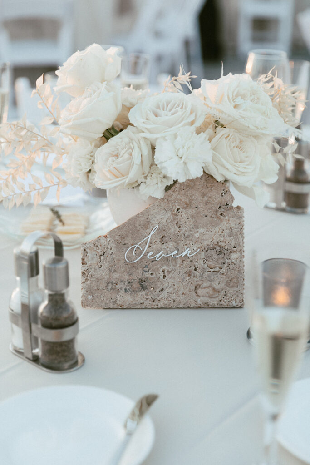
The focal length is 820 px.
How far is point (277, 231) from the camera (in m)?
1.055
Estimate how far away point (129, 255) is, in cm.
86.5
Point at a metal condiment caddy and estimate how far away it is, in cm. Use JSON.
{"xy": [25, 312], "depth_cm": 75.6}
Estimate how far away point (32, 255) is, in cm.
74.5
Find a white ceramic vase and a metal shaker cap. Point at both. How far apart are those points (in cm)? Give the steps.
White ceramic vase: at (126, 204), depth: about 88.6 cm
Metal shaker cap: at (56, 274), depth: about 72.6 cm
Gap in the image plane: about 8.9 cm
Depth gap = 88.6 - 72.6 = 16.0 cm
Straight-line distance = sqrt(gap in the image plane^2 + depth gap^2) = sqrt(8.9^2 + 16.0^2) = 18.3 cm
